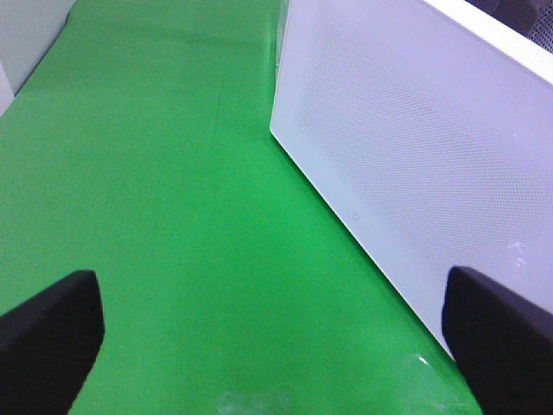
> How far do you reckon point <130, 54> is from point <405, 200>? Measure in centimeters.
47.7 centimeters
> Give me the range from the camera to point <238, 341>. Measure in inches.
14.4 inches
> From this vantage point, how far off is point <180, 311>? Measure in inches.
14.9 inches
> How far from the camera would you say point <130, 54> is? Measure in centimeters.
63.9 centimeters
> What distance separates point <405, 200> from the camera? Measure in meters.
0.360 meters
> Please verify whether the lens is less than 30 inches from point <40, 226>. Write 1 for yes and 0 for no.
1
